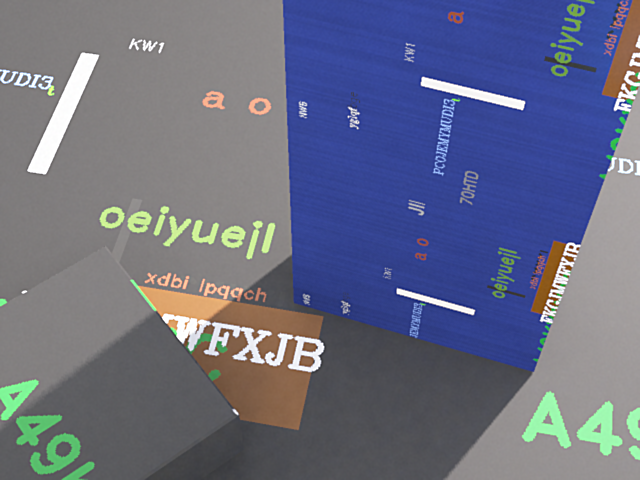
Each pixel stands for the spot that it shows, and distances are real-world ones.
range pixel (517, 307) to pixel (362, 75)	4.1 inches
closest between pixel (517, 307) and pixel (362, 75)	pixel (362, 75)
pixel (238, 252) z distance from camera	15.2 inches
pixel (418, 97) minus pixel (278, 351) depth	-3.7 inches
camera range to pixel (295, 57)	10.6 inches
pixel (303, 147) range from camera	11.8 inches
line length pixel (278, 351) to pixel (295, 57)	5.0 inches
